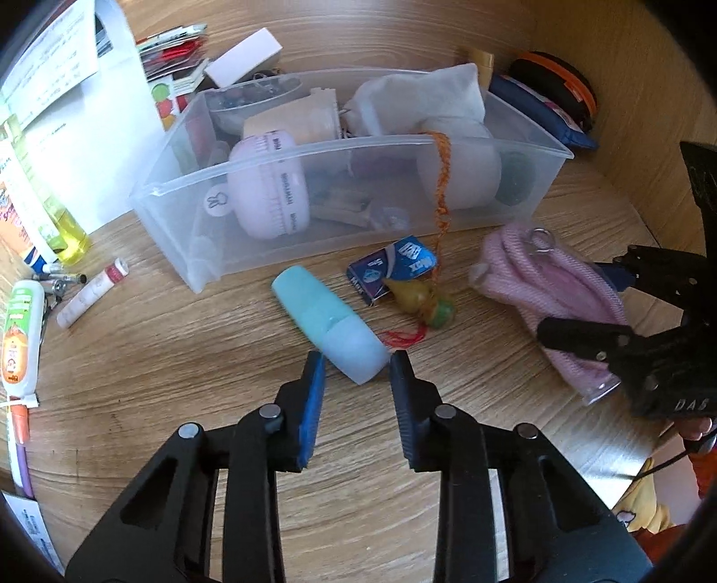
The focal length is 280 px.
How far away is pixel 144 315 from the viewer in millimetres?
136

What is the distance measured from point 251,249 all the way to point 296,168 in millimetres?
56

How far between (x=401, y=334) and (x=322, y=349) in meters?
0.041

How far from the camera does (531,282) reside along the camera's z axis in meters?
0.123

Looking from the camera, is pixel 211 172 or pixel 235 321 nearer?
pixel 211 172

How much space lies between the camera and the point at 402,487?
0.097 meters

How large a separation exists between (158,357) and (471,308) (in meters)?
0.181

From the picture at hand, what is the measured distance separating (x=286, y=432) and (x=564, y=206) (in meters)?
0.293

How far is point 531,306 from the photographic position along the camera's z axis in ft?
0.393

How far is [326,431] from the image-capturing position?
0.364 ft

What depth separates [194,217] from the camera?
0.107 meters

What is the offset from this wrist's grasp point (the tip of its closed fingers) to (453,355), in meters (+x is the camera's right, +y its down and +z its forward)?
(0.048, -0.002, 0.001)

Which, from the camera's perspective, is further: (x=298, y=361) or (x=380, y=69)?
(x=380, y=69)

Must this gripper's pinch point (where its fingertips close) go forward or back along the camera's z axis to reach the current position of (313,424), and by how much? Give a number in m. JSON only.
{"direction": "back", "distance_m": 0.050}

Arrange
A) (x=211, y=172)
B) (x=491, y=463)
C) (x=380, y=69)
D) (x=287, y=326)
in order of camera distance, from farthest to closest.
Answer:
(x=380, y=69) → (x=287, y=326) → (x=211, y=172) → (x=491, y=463)

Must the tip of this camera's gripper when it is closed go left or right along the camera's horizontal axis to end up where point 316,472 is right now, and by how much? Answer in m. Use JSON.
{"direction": "left", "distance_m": 0.018}

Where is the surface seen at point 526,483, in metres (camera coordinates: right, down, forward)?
(0.041, 0.048, 0.046)

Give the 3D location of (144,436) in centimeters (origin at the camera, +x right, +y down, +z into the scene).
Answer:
(-11.5, 7.8, 9.8)

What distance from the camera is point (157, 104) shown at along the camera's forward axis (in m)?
0.144

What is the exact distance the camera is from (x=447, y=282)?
0.511ft

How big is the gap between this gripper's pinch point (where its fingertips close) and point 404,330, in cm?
2.9

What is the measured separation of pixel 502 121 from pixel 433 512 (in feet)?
0.891

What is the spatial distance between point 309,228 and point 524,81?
419mm

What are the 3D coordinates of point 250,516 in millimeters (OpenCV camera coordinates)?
(-23, 47, 40)

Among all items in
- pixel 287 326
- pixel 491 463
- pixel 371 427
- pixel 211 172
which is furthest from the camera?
pixel 287 326

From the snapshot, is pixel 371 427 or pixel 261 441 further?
pixel 371 427

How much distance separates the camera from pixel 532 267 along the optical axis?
123mm
